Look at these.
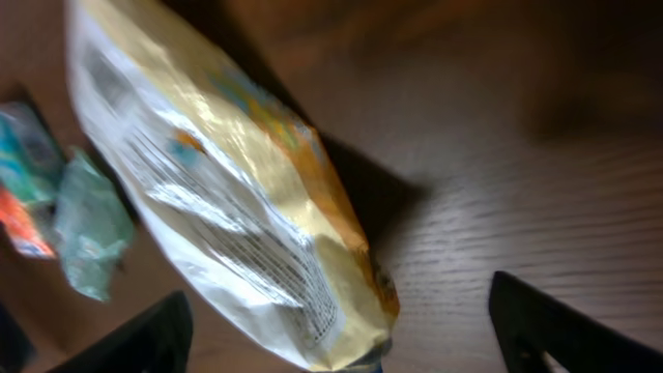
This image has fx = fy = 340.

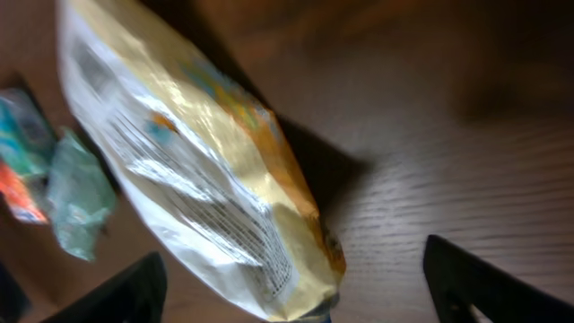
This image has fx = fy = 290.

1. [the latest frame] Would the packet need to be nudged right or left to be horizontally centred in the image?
Right
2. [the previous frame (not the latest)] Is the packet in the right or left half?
Left
